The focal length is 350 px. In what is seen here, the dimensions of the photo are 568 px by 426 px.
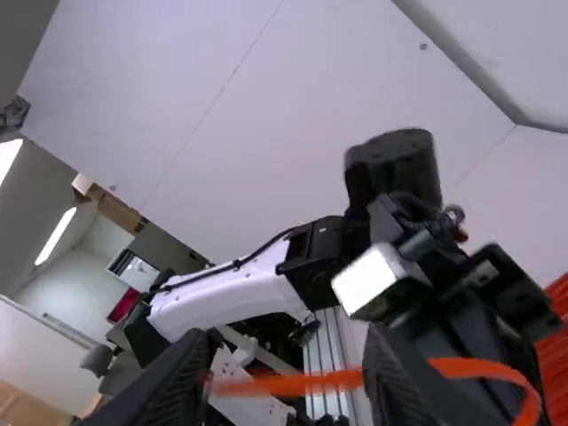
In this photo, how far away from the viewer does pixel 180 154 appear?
853mm

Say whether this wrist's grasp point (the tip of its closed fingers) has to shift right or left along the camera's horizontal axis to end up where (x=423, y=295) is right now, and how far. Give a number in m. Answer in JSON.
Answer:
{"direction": "right", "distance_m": 0.078}

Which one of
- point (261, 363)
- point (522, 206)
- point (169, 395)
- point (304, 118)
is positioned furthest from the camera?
point (261, 363)

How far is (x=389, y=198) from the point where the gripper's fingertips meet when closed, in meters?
0.13

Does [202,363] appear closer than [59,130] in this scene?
Yes

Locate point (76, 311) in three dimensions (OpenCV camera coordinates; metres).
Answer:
(-2.684, 1.210, 4.444)

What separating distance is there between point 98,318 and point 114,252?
1.04 metres

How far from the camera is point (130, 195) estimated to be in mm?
894

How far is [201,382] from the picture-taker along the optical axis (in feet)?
0.29

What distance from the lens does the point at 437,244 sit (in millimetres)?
181

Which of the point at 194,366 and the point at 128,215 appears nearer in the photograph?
the point at 194,366

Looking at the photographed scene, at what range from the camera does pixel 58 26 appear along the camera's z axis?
75.0 cm

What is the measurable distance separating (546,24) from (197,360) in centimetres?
67.0

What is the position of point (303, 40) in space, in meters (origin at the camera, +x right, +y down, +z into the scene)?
(0.040, -0.391, 0.765)

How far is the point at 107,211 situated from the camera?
2914mm

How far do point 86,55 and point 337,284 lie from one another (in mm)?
846

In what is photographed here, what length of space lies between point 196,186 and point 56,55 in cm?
42.1

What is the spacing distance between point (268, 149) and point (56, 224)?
13.580ft

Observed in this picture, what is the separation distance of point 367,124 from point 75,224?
4.78m

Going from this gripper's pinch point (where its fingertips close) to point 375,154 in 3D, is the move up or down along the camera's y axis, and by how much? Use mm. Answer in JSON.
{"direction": "up", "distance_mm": 82}

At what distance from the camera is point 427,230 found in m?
0.18

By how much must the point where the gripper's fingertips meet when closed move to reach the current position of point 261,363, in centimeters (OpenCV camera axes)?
(-9.3, 53.6, 125.9)

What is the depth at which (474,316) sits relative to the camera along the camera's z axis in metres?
0.19

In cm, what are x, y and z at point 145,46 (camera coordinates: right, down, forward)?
(-30.9, -37.7, 76.2)

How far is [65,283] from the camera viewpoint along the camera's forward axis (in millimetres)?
4596

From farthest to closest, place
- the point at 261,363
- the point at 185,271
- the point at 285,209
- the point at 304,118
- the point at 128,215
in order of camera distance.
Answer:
1. the point at 128,215
2. the point at 185,271
3. the point at 261,363
4. the point at 285,209
5. the point at 304,118

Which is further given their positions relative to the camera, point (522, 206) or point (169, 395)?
point (522, 206)
